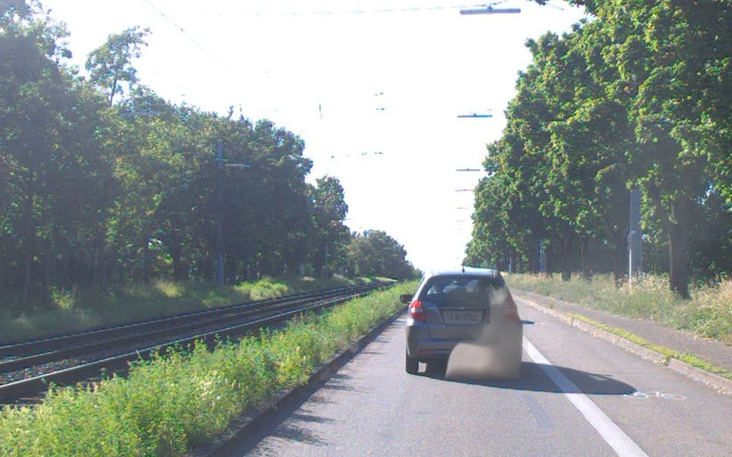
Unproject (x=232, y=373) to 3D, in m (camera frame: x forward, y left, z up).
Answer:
(11.74, 1.32, -1.39)

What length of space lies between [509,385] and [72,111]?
35.1 meters

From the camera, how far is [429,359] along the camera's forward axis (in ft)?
52.9

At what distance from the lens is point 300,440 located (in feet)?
34.4

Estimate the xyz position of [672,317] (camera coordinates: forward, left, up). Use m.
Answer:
(27.51, -7.39, -2.05)

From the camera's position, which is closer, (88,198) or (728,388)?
(728,388)

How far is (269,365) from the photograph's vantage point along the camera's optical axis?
41.3ft

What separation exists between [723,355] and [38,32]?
102 ft

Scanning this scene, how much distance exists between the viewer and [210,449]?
9.21m

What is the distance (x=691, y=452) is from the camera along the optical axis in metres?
9.82

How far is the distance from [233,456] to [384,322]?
2094 centimetres

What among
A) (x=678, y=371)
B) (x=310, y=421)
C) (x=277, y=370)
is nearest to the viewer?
(x=310, y=421)

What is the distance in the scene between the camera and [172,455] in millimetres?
8481

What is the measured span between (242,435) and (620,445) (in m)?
3.30

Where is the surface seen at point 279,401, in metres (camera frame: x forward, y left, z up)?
(12.25, 0.90, -1.72)

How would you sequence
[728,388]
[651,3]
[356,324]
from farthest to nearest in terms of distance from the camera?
[356,324], [651,3], [728,388]

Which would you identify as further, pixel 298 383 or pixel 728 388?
pixel 728 388

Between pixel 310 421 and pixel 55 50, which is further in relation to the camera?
pixel 55 50

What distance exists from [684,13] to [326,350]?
9.65 m

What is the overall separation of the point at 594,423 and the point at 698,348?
971 centimetres

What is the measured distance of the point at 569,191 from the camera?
4792 centimetres

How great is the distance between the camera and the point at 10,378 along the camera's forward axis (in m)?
17.9

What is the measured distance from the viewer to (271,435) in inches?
425
